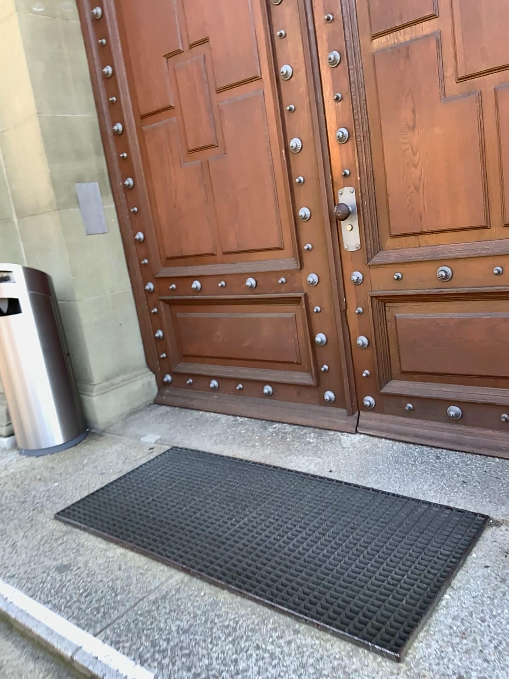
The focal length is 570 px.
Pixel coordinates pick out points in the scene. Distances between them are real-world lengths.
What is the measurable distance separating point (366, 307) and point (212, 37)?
147 cm

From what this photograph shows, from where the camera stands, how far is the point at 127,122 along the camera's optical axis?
10.5 ft

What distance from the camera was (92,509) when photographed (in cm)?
234

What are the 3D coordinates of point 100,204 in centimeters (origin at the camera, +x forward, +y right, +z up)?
(334, -90, 75)

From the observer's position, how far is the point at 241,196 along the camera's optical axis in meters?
2.82

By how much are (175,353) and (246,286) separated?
73cm

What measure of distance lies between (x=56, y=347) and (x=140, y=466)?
0.90 m

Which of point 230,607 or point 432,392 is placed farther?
point 432,392

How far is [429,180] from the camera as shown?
7.27ft

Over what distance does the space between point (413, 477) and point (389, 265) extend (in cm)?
87

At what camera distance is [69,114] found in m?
3.18

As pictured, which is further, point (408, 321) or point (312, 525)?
point (408, 321)

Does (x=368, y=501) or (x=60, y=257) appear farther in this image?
(x=60, y=257)

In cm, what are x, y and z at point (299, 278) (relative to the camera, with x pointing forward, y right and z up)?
(273, 22, 26)

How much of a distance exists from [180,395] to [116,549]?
4.73 ft

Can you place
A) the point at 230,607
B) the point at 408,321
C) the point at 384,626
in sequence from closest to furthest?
the point at 384,626, the point at 230,607, the point at 408,321

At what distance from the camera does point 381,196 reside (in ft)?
7.78

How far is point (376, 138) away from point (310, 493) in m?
1.45

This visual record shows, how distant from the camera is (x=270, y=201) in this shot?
2717 mm

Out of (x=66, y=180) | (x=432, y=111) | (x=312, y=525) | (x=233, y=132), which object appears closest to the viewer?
(x=312, y=525)

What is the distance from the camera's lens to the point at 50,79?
10.1 feet

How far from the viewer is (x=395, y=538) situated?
1.84 m

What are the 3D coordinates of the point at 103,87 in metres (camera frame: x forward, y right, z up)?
(3.19, -0.84, 1.38)
